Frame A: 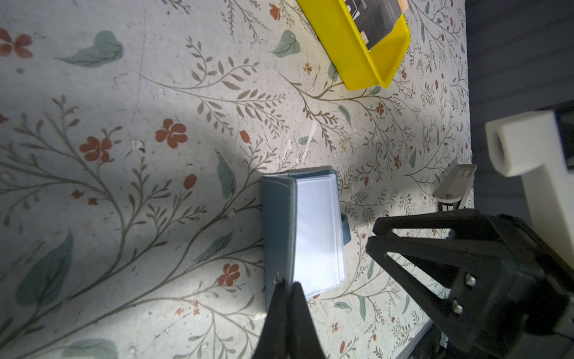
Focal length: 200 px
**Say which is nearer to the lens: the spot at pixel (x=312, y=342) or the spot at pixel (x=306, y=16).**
The spot at pixel (x=312, y=342).

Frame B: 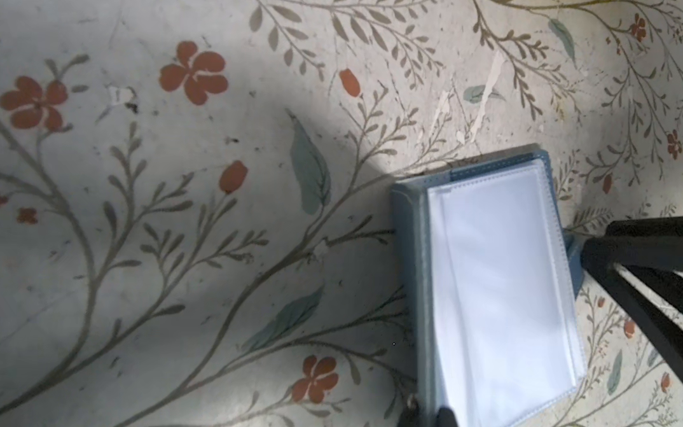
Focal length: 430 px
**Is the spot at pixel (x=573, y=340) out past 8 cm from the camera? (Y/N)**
Y.

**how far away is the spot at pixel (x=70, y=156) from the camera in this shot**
12.0 cm.

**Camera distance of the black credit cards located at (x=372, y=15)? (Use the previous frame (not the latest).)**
17.6 cm.

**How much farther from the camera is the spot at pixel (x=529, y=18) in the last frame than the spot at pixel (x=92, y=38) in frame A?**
7.9 cm.

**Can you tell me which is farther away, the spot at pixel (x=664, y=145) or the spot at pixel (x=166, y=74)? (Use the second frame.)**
The spot at pixel (x=664, y=145).

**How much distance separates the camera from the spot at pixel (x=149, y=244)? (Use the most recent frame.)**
12.7 cm.

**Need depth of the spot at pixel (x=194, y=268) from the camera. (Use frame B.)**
13.2 cm.

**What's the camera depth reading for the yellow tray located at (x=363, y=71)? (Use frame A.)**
19.0 cm.

